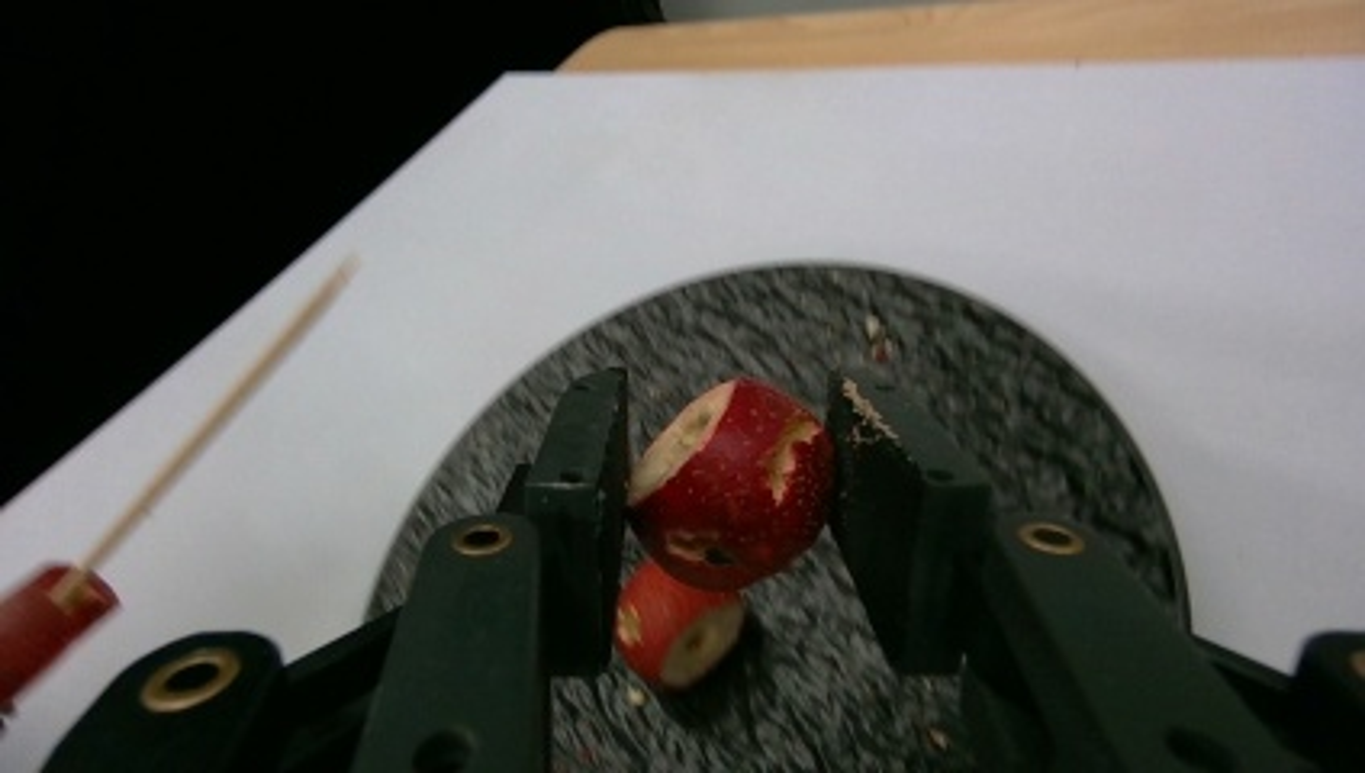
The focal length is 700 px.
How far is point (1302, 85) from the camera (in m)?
0.225
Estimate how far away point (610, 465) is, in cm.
8.4
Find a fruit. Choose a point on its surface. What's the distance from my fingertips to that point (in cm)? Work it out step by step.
Where the fingertips would meet: at (736, 439), depth ≈ 11.2 cm
Fruit: at (732, 475), depth ≈ 9.0 cm
Forward = object depth - fingertip depth = 9.0 - 11.2 = -2.2 cm
Right of the fingertips ≈ -0.2 cm
Down from the fingertips ≈ 0.3 cm
Total distance = √(forward² + right² + down²) = √((-2.2)² + (-0.2)² + 0.3²) = 2.2 cm
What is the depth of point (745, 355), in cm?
22.6
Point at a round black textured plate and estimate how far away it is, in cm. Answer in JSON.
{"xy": [803, 706], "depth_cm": 15.6}
